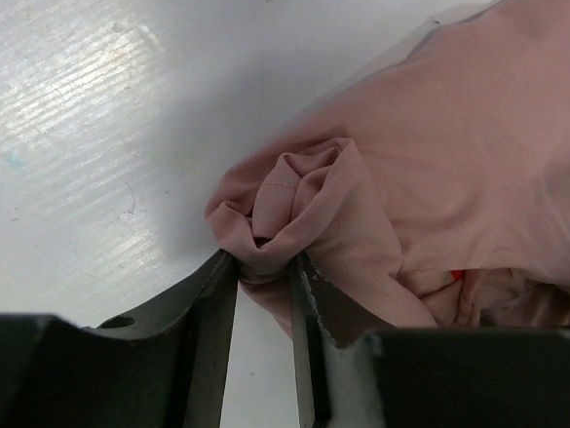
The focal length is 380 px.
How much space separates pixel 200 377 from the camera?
0.093 meters

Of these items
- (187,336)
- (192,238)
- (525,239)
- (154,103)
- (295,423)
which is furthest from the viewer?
(295,423)

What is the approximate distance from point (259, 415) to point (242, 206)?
125 mm

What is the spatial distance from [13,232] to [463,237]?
17.9cm

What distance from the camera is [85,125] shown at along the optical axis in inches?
5.06

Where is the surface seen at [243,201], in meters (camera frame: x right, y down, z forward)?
(-0.016, -0.005, 0.147)

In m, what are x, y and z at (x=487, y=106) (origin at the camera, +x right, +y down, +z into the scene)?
(0.081, -0.043, 0.151)

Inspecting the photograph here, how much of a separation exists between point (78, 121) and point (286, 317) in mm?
111

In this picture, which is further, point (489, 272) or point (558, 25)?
point (489, 272)

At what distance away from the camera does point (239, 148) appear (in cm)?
14.4

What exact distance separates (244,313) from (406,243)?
7.9cm

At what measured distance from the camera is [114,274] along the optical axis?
15.3cm

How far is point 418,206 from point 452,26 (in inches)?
2.72

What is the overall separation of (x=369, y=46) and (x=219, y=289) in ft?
0.334

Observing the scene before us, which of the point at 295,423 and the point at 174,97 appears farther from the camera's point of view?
the point at 295,423

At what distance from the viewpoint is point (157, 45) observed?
0.406 feet

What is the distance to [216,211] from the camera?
145 mm

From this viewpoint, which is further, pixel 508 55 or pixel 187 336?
pixel 508 55

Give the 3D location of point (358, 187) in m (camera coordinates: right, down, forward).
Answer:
(0.027, -0.010, 0.142)

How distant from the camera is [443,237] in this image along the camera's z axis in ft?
0.539

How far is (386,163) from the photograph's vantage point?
15.1cm

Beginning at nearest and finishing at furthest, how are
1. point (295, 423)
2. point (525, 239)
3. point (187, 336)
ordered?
point (187, 336) → point (525, 239) → point (295, 423)

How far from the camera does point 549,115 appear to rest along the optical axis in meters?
0.157
